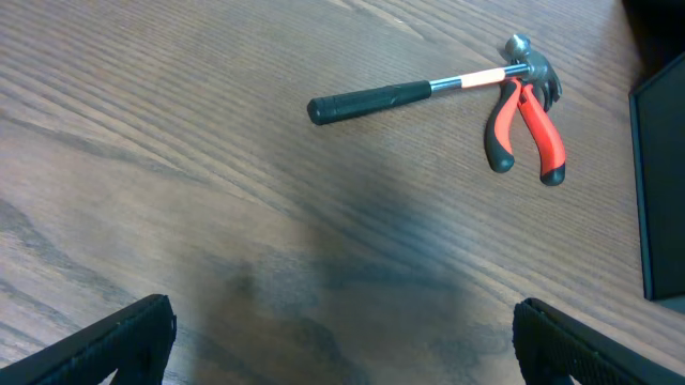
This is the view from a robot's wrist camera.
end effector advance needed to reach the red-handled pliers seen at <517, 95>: 17.9 cm
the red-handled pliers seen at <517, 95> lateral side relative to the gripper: right
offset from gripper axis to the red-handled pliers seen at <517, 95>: right by 12.2 cm, up by 2.7 cm
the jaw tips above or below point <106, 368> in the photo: above
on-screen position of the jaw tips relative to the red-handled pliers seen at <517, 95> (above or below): below
